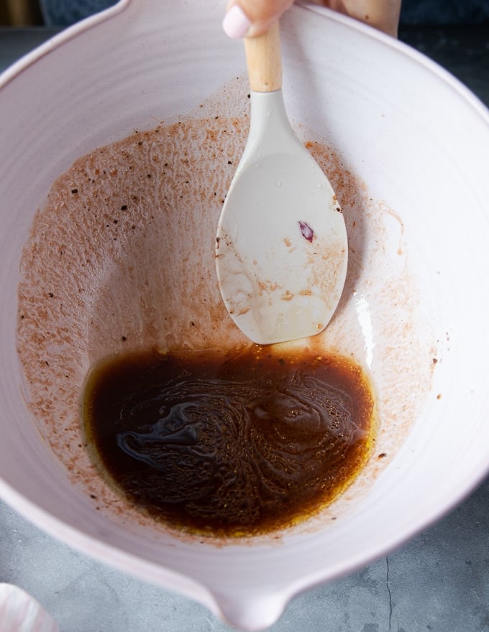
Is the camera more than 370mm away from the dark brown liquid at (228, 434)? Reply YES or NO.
YES

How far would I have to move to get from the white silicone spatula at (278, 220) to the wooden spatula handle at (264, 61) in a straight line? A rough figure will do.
About 86mm, straight-line.

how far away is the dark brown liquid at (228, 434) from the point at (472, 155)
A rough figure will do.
Somewhere around 177mm.

